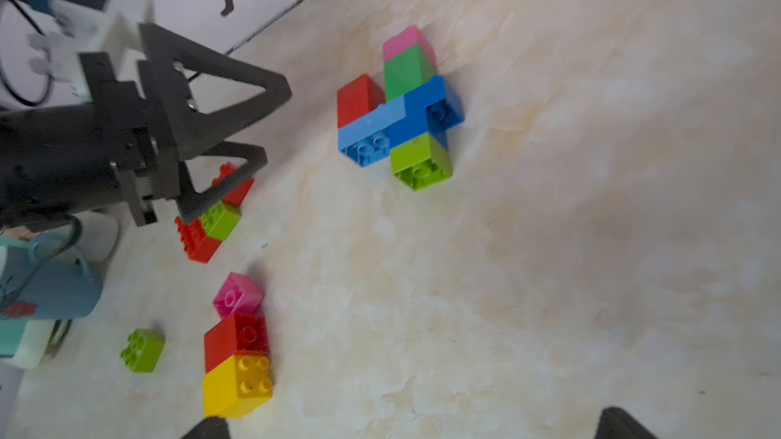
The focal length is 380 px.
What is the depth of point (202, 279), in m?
0.41
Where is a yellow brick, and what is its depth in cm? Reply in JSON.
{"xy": [237, 385], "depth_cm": 28.4}
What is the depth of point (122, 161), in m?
0.20
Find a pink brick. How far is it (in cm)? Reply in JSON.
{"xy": [237, 298], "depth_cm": 33.5}
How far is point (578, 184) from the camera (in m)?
0.23
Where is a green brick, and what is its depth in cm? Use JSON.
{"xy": [422, 166], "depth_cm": 27.0}
